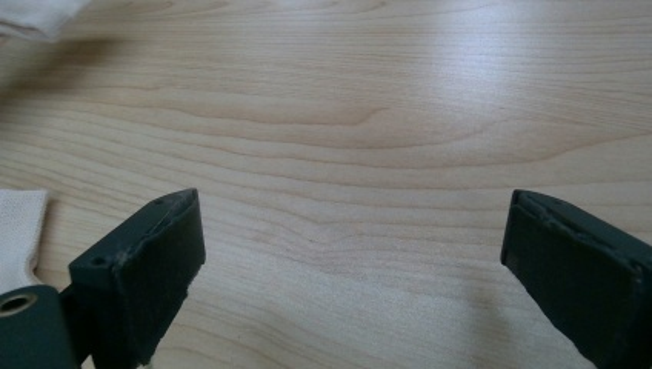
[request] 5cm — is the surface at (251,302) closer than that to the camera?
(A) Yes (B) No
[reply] (B) No
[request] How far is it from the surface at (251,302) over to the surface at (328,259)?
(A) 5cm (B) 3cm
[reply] (B) 3cm
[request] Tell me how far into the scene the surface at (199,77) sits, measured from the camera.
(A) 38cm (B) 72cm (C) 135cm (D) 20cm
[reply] (D) 20cm
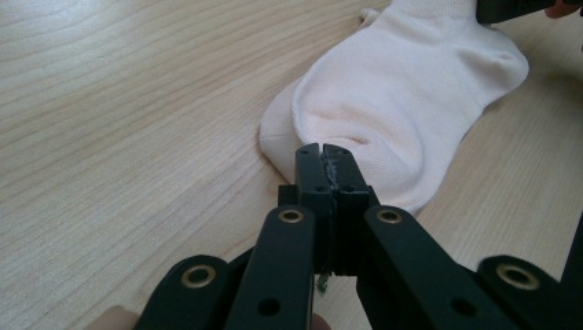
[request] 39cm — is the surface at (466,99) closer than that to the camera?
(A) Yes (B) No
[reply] (A) Yes
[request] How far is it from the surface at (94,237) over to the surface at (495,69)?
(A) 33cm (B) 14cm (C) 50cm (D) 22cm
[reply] (D) 22cm
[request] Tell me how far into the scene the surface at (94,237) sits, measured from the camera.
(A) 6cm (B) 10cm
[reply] (B) 10cm
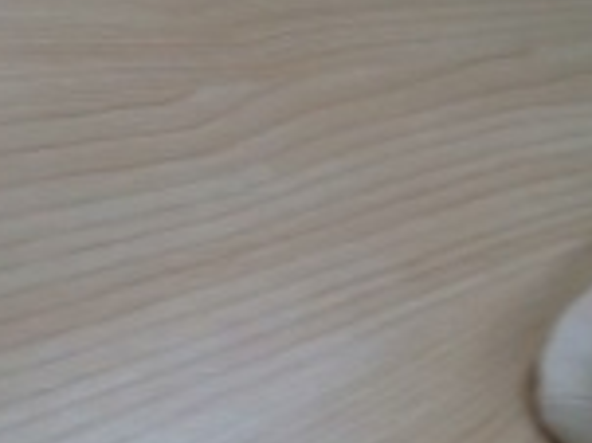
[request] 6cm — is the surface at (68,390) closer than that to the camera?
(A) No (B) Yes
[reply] (A) No
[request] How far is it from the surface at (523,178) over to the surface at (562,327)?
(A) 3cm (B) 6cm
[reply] (B) 6cm
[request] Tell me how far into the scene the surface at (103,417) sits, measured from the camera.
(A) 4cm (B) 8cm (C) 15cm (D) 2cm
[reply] (C) 15cm
